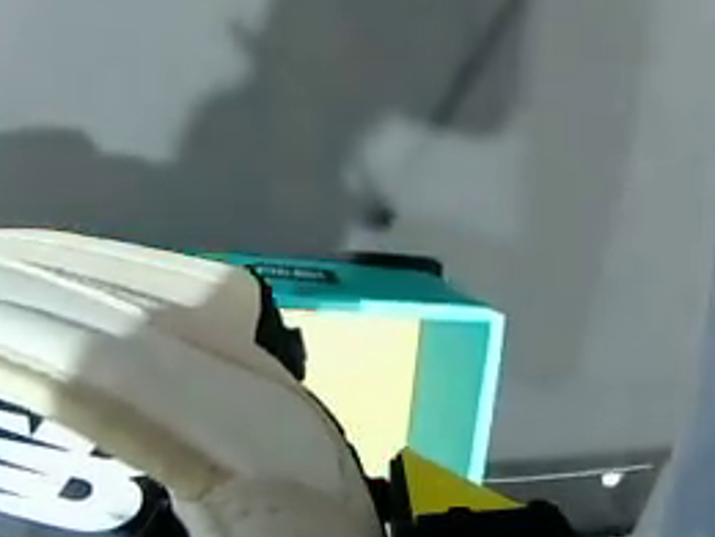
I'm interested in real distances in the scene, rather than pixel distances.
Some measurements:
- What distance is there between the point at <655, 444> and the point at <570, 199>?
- In the real scene, the point at <655, 444> and the point at <570, 199> are separated by 261 mm, point to point.
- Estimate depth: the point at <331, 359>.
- The point at <331, 359> appears at a camera distance of 429 mm.
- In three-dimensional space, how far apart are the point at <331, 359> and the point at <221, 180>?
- The distance from the point at <331, 359> to the point at <221, 180> is 153 mm.
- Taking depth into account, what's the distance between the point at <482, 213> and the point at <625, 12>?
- The point at <482, 213> and the point at <625, 12> are 225 mm apart.
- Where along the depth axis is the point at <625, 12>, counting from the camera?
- Judging by eye, the point at <625, 12> is 433 mm from the camera.
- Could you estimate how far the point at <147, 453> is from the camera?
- The distance from the camera to the point at <147, 453> is 76 mm.
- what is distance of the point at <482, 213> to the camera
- The camera is separated from the point at <482, 213> by 438 mm.
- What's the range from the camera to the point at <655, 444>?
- The point at <655, 444> lies at roughly 495 mm from the camera.
